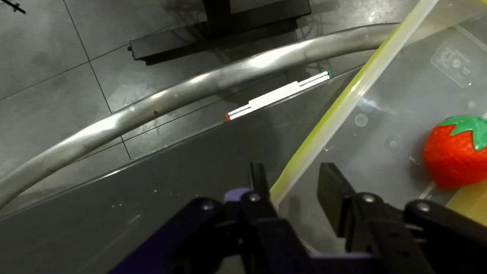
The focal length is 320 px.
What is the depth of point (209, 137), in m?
0.235
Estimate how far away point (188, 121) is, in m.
1.026
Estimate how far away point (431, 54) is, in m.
0.230
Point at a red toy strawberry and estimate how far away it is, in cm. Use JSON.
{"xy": [463, 158], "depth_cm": 19.8}
